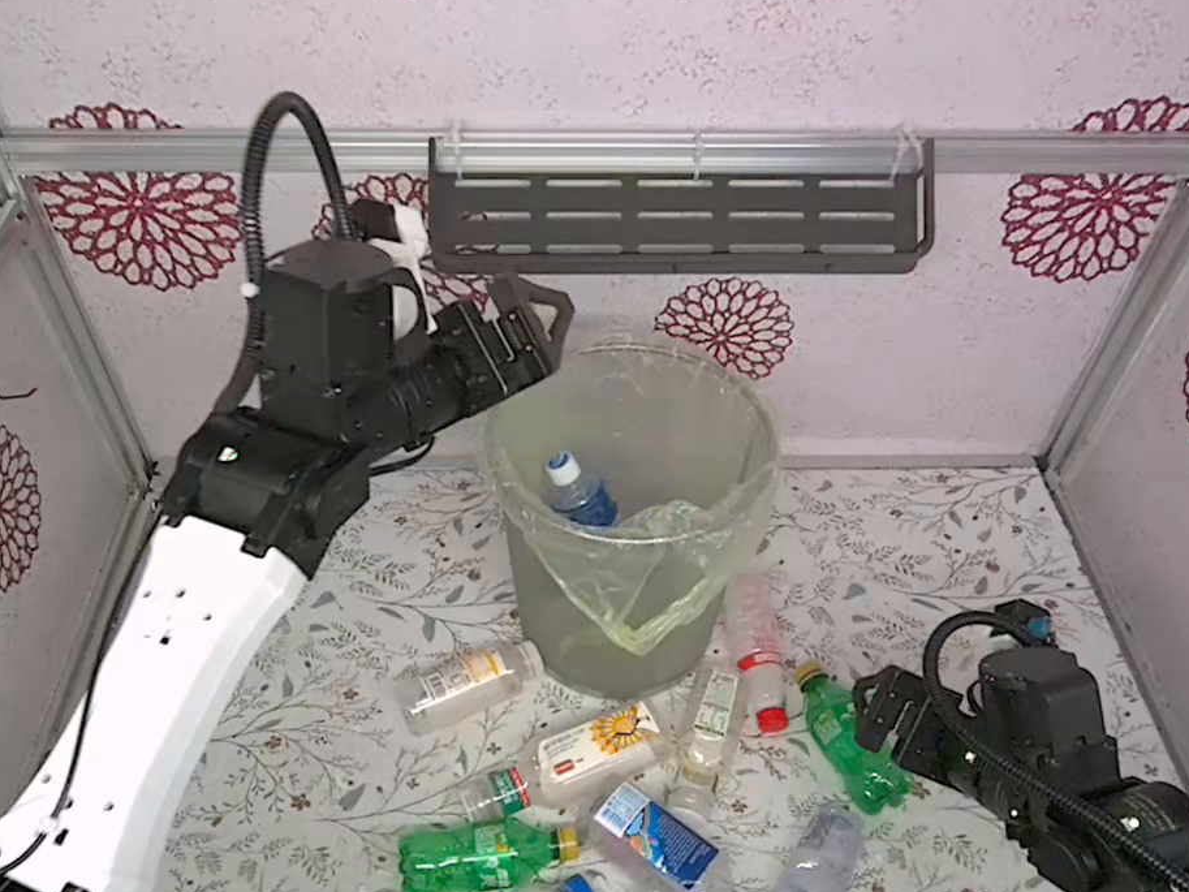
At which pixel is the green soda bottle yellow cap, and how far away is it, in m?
(500, 852), 0.853 m
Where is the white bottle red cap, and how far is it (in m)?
(754, 598), 1.039 m
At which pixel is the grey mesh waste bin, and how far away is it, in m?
(554, 641), 1.001 m
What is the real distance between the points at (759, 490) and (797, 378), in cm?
41.1
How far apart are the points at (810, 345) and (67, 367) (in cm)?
86.8
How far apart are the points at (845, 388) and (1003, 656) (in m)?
0.660
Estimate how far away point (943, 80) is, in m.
0.916
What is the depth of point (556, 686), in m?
1.021
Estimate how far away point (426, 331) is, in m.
0.606
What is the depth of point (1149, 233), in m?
1.041
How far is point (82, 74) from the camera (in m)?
0.901
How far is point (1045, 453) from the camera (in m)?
1.261
